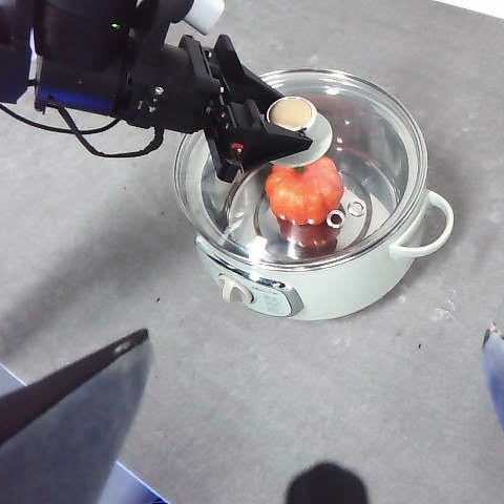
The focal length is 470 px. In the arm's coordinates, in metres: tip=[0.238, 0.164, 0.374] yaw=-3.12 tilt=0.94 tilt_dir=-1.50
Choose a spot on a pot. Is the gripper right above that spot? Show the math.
Pot: pixel (342, 285)
Where the gripper would land: (339, 489)
Gap right in the picture ≈ 0.006 m
Gap up in the picture ≈ 0.156 m
Picture right, in the arm's axes = (cos(yaw), sin(yaw)) = (cos(-3.12), sin(-3.12)) = (-1.000, -0.022)
Picture up, in the arm's axes = (-sin(yaw), cos(yaw)) = (0.022, -1.000)
Move = gap right × picture right + gap up × picture up = 0.006 × (-1.000, -0.022) + 0.156 × (0.022, -1.000) = (-0.003, -0.156) m
New position = tip + move = (0.238, 0.164) + (-0.003, -0.156) = (0.235, 0.008) m
Distance to move = √((-0.003)² + (-0.156)²) = 0.156 m
Lined up (within 0.02 m)? 0.156 ≥ 0.02, so no
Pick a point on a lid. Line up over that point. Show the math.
Lid: pixel (378, 137)
Where the gripper would land: (339, 489)
Gap right in the picture ≈ 0.048 m
Gap up in the picture ≈ 0.333 m
Picture right, in the arm's axes = (cos(yaw), sin(yaw)) = (cos(-3.12), sin(-3.12)) = (-1.000, -0.022)
Picture up, in the arm's axes = (-sin(yaw), cos(yaw)) = (0.022, -1.000)
Move = gap right × picture right + gap up × picture up = 0.048 × (-1.000, -0.022) + 0.333 × (0.022, -1.000) = (-0.041, -0.334) m
New position = tip + move = (0.238, 0.164) + (-0.041, -0.334) = (0.197, -0.170) m
Distance to move = √((-0.041)² + (-0.334)²) = 0.337 m
Lined up already (within 0.02 m)? 0.337 ≥ 0.02, so no
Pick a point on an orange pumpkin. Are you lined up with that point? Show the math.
Orange pumpkin: pixel (303, 191)
Where the gripper would land: (339, 489)
Gap right in the picture ≈ -0.031 m
Gap up in the picture ≈ 0.259 m
Picture right, in the arm's axes = (cos(yaw), sin(yaw)) = (cos(-3.12), sin(-3.12)) = (-1.000, -0.022)
Picture up, in the arm's axes = (-sin(yaw), cos(yaw)) = (0.022, -1.000)
Move = gap right × picture right + gap up × picture up = -0.031 × (-1.000, -0.022) + 0.259 × (0.022, -1.000) = (0.037, -0.258) m
New position = tip + move = (0.238, 0.164) + (0.037, -0.258) = (0.275, -0.094) m
Distance to move = √(0.037² + (-0.258)²) = 0.261 m
Lined up (within 0.02 m)? 0.261 ≥ 0.02, so no
